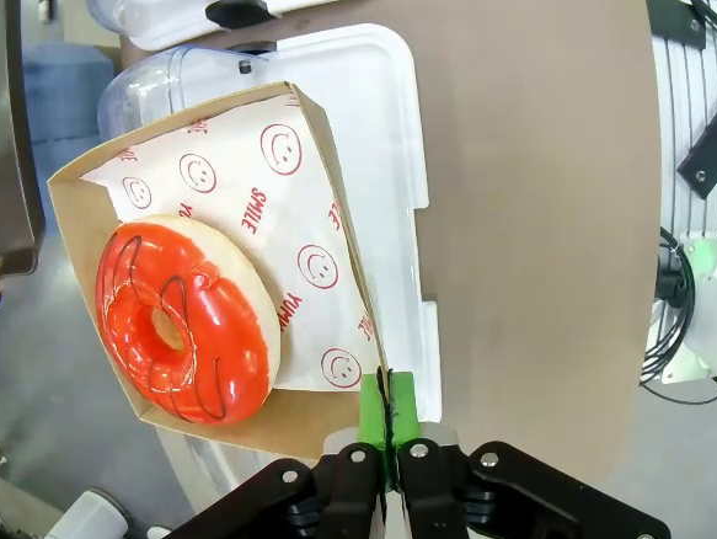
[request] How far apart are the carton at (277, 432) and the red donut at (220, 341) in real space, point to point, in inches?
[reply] 2.3
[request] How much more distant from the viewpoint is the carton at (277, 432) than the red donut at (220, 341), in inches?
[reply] 1.4
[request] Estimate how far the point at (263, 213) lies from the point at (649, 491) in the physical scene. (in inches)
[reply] 57.4
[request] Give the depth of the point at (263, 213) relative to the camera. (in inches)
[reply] 6.2
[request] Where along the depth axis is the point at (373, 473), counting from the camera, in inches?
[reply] 3.9
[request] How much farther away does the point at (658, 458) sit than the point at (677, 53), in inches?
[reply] 20.5
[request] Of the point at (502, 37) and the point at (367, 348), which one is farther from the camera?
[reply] point at (502, 37)
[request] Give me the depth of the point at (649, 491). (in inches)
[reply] 40.8
